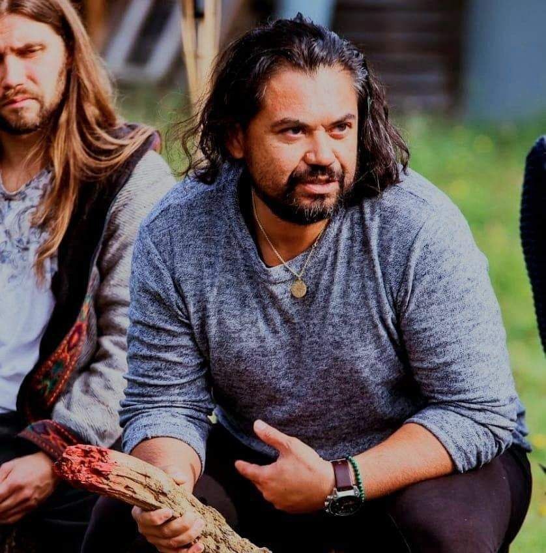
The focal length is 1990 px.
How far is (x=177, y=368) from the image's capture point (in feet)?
16.9

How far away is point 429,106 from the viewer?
18.2 m

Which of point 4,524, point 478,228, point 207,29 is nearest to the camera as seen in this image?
point 4,524

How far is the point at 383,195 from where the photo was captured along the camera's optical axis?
490cm

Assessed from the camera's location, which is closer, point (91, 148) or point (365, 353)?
point (365, 353)

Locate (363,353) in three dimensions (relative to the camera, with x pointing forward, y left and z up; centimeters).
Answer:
(487, -22, -19)

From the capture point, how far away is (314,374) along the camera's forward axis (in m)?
4.95

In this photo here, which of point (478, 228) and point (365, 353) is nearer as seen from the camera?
point (365, 353)

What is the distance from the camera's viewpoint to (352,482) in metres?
4.62

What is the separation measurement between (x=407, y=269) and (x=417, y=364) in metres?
0.24

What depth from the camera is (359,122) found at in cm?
504

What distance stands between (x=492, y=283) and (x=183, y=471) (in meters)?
6.20

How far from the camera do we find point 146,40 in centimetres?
1770

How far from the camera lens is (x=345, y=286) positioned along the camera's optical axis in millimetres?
4862

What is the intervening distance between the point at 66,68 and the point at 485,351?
6.05 ft

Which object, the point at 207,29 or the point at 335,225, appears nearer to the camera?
the point at 335,225

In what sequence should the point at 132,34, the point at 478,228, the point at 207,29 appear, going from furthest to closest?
the point at 132,34
the point at 478,228
the point at 207,29

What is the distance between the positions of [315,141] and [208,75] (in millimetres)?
844

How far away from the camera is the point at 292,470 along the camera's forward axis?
4590mm

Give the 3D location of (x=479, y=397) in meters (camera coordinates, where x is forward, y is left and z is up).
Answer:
(4.71, -0.49, -0.29)

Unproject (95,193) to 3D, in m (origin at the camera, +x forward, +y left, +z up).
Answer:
(5.80, 0.52, 0.24)

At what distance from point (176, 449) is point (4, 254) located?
114 centimetres

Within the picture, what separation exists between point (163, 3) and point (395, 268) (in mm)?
13242
